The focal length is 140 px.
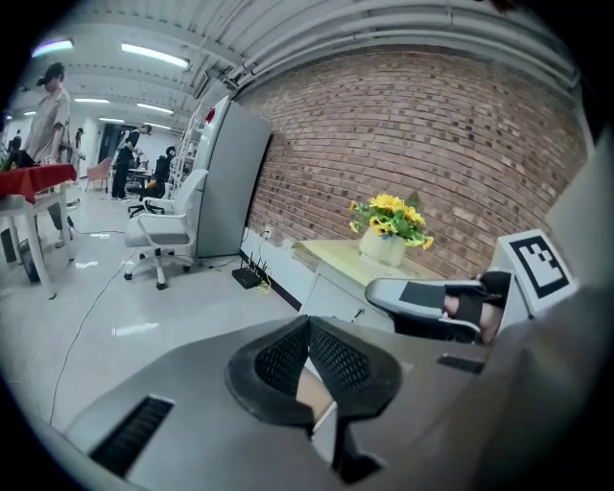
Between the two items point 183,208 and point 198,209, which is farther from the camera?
point 198,209

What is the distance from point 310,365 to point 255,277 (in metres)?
0.977

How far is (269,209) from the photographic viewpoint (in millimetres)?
1367

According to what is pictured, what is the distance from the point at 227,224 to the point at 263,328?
1.524 meters

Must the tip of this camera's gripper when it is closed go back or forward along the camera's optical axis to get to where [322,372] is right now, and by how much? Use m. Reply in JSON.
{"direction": "back", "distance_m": 0.025}

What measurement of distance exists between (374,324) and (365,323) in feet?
0.083

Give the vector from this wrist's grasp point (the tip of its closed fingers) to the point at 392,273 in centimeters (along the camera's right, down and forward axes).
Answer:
(19.3, 1.5, 19.2)

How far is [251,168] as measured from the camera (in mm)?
1294

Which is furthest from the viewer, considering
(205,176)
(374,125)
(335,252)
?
(205,176)

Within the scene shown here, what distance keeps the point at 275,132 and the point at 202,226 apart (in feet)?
3.969

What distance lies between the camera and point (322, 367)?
0.085 m

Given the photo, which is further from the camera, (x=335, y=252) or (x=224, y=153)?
(x=224, y=153)

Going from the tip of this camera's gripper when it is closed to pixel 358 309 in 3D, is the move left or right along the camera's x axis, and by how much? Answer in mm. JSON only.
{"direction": "right", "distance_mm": 129}

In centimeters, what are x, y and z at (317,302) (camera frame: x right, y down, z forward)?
(3.4, 17.7, 42.0)

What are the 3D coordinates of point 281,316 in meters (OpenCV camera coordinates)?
(-0.179, 0.541, 1.002)

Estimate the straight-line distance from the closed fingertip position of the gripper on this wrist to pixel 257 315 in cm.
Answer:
100.5

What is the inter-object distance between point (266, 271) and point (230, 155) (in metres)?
1.116

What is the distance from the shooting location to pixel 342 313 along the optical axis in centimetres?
37.1

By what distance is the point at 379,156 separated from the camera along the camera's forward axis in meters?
0.753

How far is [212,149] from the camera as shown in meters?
0.951

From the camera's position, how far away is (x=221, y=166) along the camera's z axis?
42.16 inches

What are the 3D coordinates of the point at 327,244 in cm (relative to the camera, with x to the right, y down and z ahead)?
(6.0, -0.1, 39.4)

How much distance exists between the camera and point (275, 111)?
1.293m

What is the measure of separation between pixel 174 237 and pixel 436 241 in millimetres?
1579

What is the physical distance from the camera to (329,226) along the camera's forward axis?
98.7 cm

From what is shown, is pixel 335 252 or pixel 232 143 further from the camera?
pixel 232 143

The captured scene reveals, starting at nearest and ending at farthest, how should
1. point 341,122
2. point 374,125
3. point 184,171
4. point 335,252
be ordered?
point 335,252, point 374,125, point 341,122, point 184,171
